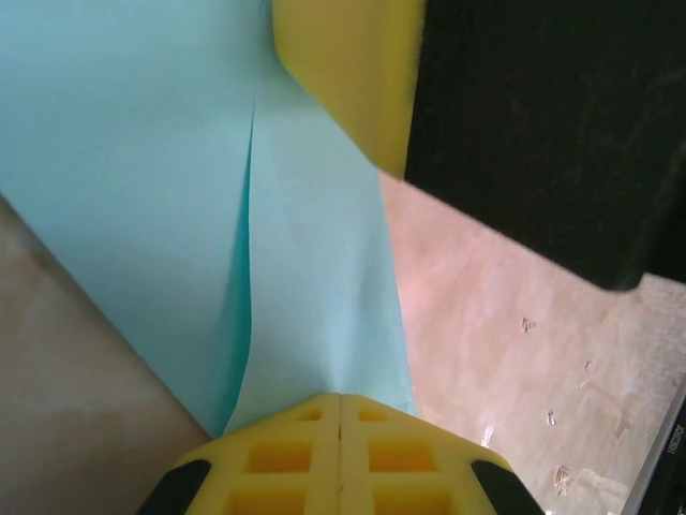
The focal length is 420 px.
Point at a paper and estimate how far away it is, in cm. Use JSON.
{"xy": [127, 97], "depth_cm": 6.1}
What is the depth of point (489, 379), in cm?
14.4
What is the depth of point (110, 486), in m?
0.065
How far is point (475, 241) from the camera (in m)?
0.129
